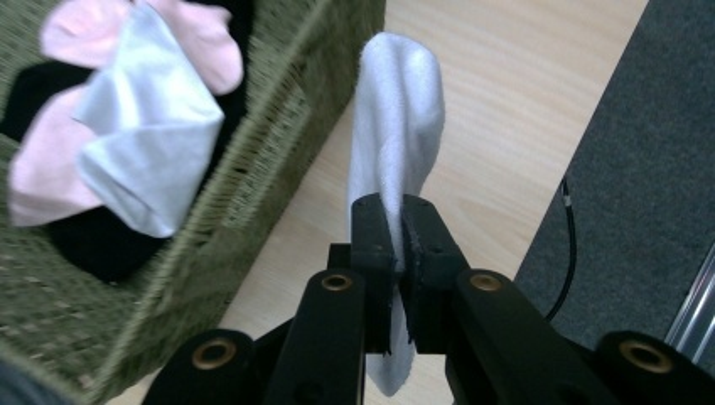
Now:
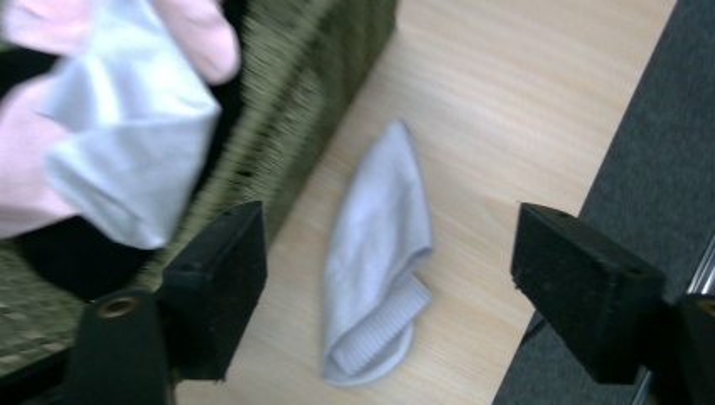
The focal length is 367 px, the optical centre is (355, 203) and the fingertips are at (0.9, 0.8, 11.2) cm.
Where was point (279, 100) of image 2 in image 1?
[268, 111]
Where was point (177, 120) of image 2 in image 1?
[188, 126]
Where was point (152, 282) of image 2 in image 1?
[160, 267]
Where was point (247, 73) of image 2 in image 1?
[250, 85]
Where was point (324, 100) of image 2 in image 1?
[312, 111]
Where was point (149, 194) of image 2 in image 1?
[162, 189]
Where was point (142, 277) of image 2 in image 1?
[153, 263]
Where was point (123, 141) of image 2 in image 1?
[142, 143]
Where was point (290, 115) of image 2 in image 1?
[287, 122]
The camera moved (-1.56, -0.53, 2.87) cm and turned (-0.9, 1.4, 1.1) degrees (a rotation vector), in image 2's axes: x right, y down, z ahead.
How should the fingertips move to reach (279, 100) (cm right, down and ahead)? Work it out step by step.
In image 1: (268, 111)
Lens distortion: small
Corrected for the turn = (268, 111) rotated by (0.9, -1.4, -1.1) degrees = (256, 106)
Parallax in x = 256 - 279 = -23 px
Pixels from centre = 256 - 355 = -99 px
Depth = (focal length · move right - pixels from centre · move ahead) / parallax = (367 · (-1.56) - (-99) · 2.87) / (-23) = (-572.52 - (-284.13)) / (-23) = -288.39 / (-23) = 12.5 cm
Right of the camera = (x - centre x) · depth / focal length = (279 - 355) · 12.5 / 367 = -2.6 cm
Down from the camera = (y - centre y) · depth / focal length = (100 - 203) · 12.5 / 367 = -3.5 cm
Offset = (right, down, depth) - fingertips = (-2.6, -3.5, 12.5) - (0.9, 0.8, 11.2) = (-3.5, -4.3, 1.3) cm
Would the fingertips close on that exact spot? no
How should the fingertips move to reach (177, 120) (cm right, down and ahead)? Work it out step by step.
In image 1: (188, 126)
Lens distortion: small
Corrected for the turn = (188, 126) rotated by (0.9, -1.4, -1.1) degrees = (175, 122)
Parallax in x = 175 - 177 = -2 px, too small to triangulate
Depth by eye ≈ 20.2 cm
Right of the camera = (x - centre x) · depth / focal length = (177 - 355) · 20.2 / 367 = -9.8 cm
Down from the camera = (y - centre y) · depth / focal length = (120 - 203) · 20.2 / 367 = -4.6 cm
Offset = (right, down, depth) - fingertips = (-9.8, -4.6, 20.2) - (0.9, 0.8, 11.2) = (-10.7, -5.4, 9.0) cm
Would the fingertips close on that exact spot? no
